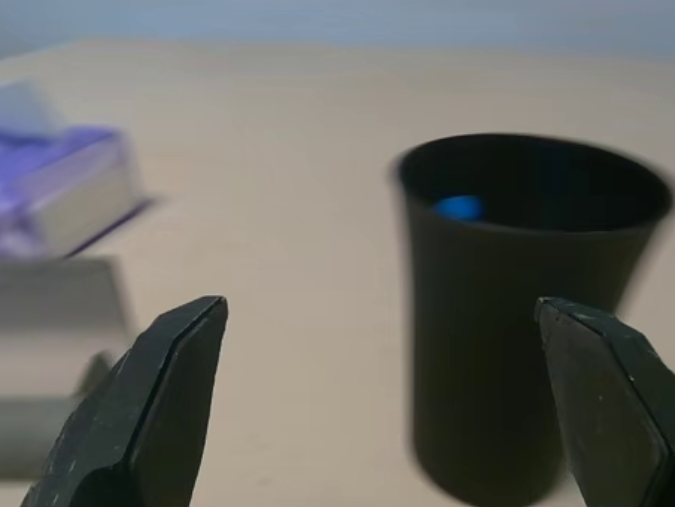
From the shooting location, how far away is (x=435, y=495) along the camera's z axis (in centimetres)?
21.3

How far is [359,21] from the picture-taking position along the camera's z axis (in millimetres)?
1072

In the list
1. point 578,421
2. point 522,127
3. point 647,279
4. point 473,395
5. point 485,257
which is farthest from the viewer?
point 522,127

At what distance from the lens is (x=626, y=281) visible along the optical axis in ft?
0.54

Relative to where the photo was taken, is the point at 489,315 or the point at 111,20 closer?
the point at 489,315

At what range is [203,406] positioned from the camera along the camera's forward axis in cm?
10.8

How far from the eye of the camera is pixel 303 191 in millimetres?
471

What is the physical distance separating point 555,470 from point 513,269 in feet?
0.32

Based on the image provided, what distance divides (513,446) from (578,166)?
0.316 feet

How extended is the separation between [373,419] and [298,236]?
0.18 meters

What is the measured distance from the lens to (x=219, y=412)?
0.822 ft

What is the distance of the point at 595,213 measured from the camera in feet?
0.65

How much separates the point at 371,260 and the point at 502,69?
637 millimetres

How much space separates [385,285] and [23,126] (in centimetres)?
24.7

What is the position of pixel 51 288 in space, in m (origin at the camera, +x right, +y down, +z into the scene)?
(-0.133, 0.016, 0.269)

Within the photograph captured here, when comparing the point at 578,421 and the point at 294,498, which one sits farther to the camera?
the point at 294,498

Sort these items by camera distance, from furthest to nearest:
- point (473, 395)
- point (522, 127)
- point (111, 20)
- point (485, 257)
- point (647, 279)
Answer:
point (111, 20), point (522, 127), point (647, 279), point (473, 395), point (485, 257)

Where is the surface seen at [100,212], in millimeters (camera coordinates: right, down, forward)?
(-163, -28, 399)

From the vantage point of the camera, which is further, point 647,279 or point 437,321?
point 647,279

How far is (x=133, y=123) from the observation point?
2.124 feet

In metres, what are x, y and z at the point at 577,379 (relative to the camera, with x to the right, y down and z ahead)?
(0.044, 0.023, 0.108)

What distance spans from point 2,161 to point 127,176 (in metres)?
0.08

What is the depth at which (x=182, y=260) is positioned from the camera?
37.0 cm
